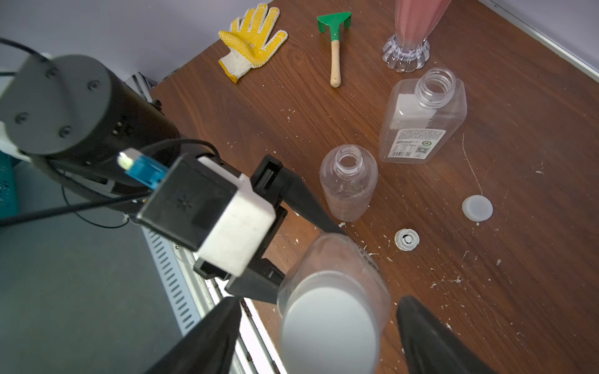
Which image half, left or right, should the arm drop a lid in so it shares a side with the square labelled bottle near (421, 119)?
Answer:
right
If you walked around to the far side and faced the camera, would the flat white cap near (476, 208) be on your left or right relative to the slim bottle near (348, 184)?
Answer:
left
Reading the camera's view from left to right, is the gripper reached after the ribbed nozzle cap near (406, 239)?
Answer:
no
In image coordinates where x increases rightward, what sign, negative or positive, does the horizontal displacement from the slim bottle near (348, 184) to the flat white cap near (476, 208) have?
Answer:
positive
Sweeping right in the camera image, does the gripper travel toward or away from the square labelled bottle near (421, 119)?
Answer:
toward
